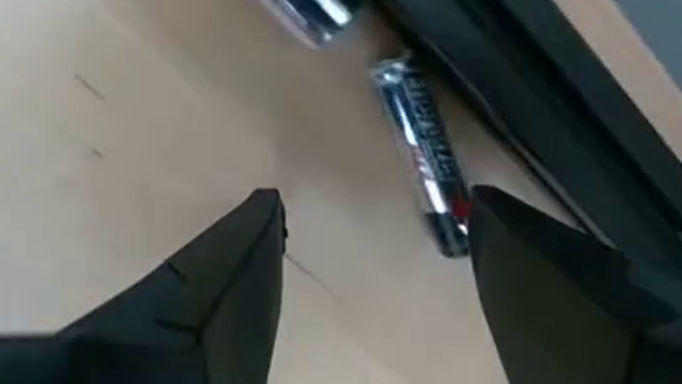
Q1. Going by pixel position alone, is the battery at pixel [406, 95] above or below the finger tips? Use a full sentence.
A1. The battery at pixel [406, 95] appears above the finger tips in the picture.

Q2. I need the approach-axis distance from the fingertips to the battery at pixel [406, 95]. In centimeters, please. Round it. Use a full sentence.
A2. Depth-wise, along the approach, the battery at pixel [406, 95] lies in front of the fingers by 1 centimeter.

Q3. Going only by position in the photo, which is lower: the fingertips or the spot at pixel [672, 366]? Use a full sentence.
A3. The spot at pixel [672, 366] is lower in the photo.

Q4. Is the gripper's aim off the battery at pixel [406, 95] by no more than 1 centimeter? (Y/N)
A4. N

